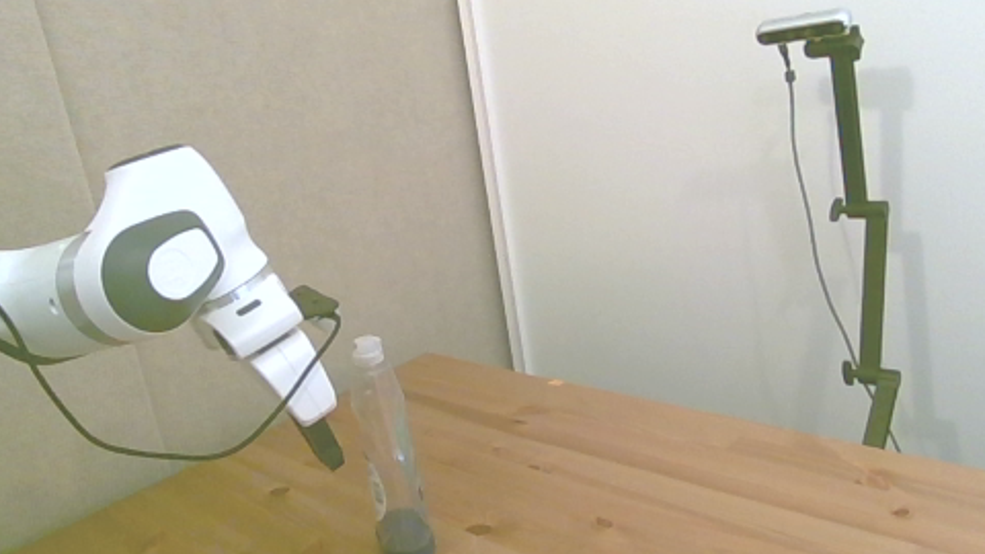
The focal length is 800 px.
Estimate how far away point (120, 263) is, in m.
0.588
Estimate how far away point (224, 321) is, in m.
0.686
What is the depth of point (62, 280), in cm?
59.9
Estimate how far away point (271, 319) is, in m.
0.677
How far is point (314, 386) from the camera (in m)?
0.690
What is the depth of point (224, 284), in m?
0.692
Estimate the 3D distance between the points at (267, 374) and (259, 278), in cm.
9.2
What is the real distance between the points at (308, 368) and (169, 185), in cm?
18.7
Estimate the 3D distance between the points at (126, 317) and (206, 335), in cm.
11.9
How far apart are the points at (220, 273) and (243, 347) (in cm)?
6.4
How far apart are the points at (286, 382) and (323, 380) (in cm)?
3.1
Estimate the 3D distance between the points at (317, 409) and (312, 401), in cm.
0.9
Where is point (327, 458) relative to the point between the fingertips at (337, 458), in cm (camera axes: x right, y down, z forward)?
-0.5, -0.5, -1.9
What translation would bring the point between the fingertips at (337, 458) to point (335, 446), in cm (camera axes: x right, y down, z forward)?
0.3, -1.6, -1.8
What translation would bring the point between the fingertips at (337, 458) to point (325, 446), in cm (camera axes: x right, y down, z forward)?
-0.6, -1.8, -2.5
